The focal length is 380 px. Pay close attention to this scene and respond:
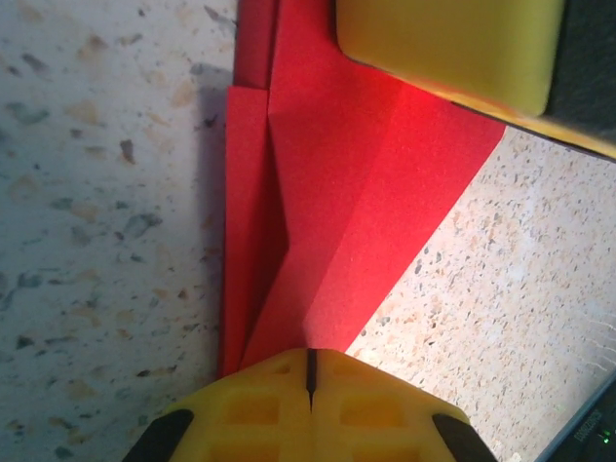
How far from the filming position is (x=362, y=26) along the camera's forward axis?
63 millimetres

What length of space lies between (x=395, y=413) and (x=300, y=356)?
0.082 feet

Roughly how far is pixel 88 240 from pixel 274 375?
43 mm

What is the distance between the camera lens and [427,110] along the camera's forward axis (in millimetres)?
95

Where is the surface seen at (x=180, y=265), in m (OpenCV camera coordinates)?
(-0.023, 0.006, 0.069)

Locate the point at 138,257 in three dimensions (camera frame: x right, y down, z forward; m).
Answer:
(-0.029, 0.005, 0.064)

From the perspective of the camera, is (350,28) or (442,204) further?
(442,204)

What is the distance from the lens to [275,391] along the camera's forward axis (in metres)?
0.070

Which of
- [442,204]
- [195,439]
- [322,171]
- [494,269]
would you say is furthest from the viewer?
[494,269]

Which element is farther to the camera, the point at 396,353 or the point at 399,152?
the point at 396,353

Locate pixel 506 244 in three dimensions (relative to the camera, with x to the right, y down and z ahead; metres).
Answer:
(0.077, 0.005, 0.146)

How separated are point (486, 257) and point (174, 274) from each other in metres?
0.114

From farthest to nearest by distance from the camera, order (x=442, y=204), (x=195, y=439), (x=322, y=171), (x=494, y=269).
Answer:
(x=494, y=269) > (x=442, y=204) > (x=322, y=171) > (x=195, y=439)

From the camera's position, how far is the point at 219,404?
0.216ft

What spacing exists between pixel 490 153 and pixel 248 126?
0.292 ft

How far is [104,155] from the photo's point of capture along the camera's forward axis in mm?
56

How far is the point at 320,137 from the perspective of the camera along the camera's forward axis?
75mm

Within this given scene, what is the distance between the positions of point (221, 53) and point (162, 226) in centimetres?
3.1

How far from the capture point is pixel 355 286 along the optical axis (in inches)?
3.82

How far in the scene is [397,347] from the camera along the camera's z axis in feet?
0.391

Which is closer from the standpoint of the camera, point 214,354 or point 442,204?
point 214,354

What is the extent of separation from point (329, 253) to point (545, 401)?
238 mm

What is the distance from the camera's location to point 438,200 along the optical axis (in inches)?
4.22
